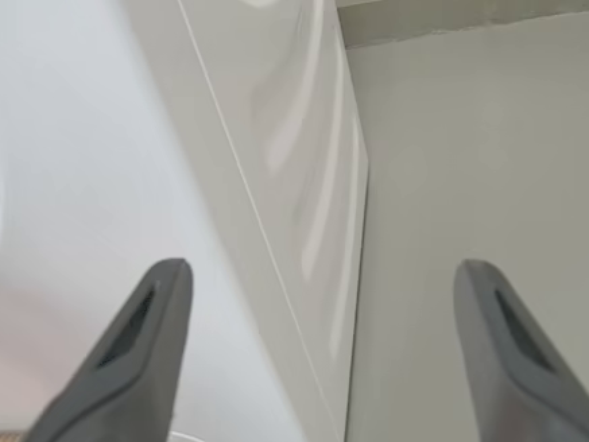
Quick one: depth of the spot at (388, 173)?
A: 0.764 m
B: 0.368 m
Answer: A
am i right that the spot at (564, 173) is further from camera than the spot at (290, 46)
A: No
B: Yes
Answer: B
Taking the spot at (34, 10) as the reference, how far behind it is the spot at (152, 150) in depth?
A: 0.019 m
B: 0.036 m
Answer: B
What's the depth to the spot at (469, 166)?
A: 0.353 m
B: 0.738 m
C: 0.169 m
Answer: B
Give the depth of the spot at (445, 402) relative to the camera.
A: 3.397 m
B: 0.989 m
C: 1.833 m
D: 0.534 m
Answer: D
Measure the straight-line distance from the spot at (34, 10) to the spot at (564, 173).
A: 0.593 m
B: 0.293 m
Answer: A
